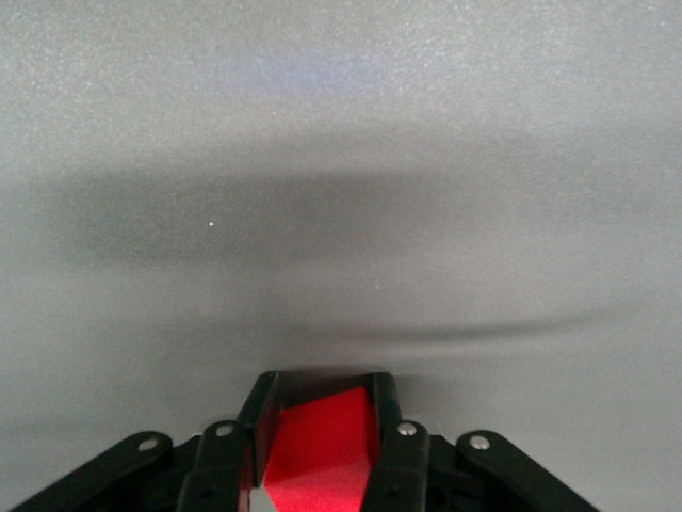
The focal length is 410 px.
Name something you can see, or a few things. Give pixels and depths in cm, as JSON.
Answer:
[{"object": "red cube", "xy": [321, 449], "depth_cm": 13.1}]

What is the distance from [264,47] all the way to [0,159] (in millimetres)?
92

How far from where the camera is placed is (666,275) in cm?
14.0

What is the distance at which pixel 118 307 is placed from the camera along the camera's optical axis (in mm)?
146

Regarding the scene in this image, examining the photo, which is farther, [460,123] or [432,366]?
[432,366]

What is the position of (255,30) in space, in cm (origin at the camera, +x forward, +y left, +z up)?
(11.8, 2.6, 6.6)

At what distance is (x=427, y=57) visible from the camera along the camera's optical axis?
0.394 feet

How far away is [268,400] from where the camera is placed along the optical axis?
13.9 centimetres

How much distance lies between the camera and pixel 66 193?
0.438 feet

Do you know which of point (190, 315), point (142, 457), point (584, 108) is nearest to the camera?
point (142, 457)

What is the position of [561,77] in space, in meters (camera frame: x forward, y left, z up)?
(0.121, -0.064, 0.053)

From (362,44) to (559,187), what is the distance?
0.076 meters

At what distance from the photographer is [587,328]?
146mm

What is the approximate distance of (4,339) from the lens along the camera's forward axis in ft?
0.494

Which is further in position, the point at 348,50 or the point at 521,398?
the point at 521,398

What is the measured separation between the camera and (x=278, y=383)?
6.11 inches

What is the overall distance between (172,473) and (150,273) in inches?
2.58
